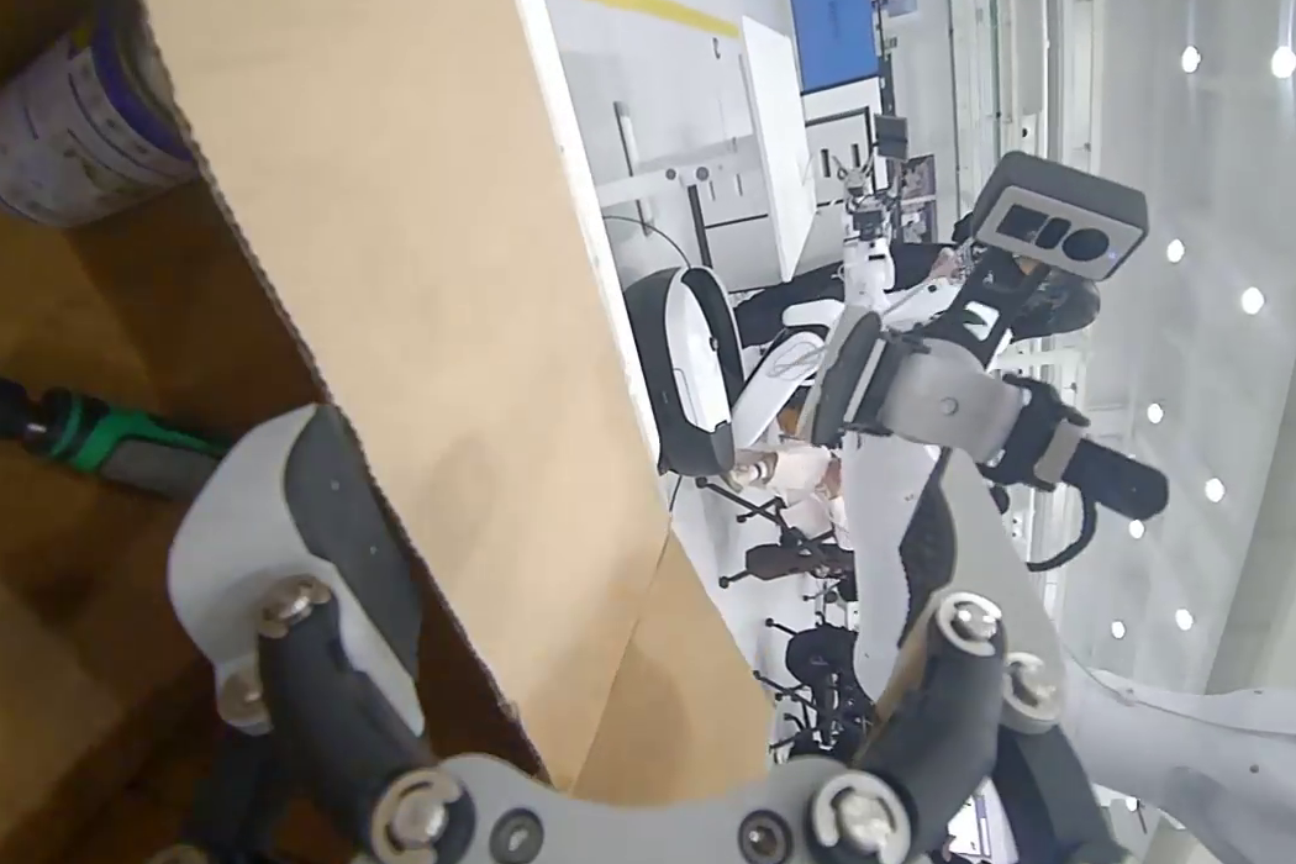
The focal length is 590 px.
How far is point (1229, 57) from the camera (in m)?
4.597
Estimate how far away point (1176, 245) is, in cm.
545.3
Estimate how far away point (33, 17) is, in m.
0.135
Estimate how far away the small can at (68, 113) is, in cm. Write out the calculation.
Real size ~ 4.4 cm
Endpoints: (42, 54), (112, 212)
Apparent size = sqrt((112 - 42)**2 + (212 - 54)**2) = 173 px
Distance = focal length * real size / apparent size = 590 * 4.4 / 173 = 15.0 cm
